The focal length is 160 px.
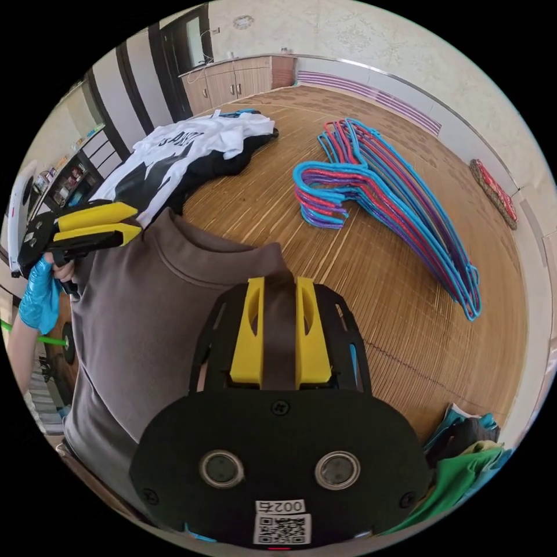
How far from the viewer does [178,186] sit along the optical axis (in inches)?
9.56

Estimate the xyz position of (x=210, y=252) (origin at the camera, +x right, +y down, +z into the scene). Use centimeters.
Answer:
(-9.3, -4.0, 20.0)

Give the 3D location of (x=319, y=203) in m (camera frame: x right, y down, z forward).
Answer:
(0.045, -0.092, 0.172)

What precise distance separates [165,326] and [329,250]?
24.7 cm

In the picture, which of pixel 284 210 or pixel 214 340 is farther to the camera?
pixel 284 210

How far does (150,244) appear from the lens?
0.205 metres

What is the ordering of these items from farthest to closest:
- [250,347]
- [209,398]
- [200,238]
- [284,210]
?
[284,210], [200,238], [250,347], [209,398]

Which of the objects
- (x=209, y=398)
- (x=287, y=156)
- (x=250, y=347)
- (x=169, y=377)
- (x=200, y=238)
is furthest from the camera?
(x=287, y=156)

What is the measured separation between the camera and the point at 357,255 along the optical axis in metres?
0.231

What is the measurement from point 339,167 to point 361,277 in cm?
15.5

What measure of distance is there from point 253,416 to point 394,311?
24.2 centimetres

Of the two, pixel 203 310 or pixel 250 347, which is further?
pixel 203 310

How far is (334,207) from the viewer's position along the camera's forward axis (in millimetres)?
179

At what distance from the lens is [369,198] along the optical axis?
21.3 cm

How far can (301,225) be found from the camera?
9.56 inches

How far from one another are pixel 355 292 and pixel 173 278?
0.250m

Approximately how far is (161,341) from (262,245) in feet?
0.616

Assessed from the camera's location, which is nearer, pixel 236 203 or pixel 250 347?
pixel 250 347

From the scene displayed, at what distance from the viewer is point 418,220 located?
6.24 inches

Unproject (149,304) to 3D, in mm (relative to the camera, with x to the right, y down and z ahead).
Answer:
(-177, 29, 176)

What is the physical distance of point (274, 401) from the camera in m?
0.047

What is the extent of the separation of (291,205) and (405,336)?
0.908 ft

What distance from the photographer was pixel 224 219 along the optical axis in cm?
24.4
